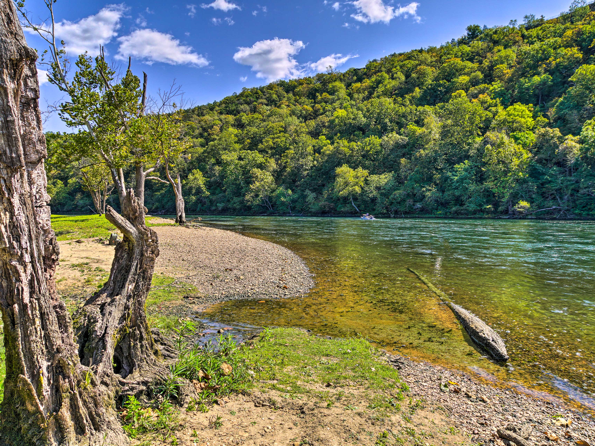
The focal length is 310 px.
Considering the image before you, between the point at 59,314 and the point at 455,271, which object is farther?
the point at 455,271

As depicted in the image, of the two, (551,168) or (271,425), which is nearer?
(271,425)

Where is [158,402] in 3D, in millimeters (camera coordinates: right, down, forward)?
(-1631, 2114, 3711)

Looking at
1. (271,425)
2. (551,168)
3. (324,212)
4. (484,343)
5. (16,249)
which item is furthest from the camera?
(324,212)

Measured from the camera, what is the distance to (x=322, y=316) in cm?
790

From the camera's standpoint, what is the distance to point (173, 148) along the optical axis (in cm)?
2446

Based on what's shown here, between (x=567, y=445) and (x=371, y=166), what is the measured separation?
63427 millimetres

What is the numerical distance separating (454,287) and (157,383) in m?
9.62

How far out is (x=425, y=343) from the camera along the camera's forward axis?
643cm

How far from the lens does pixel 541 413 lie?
4288 mm

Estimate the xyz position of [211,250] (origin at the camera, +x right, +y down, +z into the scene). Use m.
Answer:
(-4.37, 1.43, 16.08)

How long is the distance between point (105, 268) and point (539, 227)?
34977 millimetres

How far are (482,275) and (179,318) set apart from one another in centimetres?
1100

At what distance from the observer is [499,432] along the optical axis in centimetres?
372

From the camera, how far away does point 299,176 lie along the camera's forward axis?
7263cm

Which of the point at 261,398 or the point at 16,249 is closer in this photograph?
the point at 16,249

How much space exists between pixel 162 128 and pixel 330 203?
4330 cm

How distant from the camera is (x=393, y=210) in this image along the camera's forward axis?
180ft

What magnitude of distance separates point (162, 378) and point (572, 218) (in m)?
50.4

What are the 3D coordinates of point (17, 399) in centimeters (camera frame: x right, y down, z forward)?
(-232, 147, 264)

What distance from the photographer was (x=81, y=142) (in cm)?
1814

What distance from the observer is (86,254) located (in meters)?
13.1

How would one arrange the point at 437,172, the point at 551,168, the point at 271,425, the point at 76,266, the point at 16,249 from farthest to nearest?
the point at 437,172 > the point at 551,168 > the point at 76,266 > the point at 271,425 > the point at 16,249
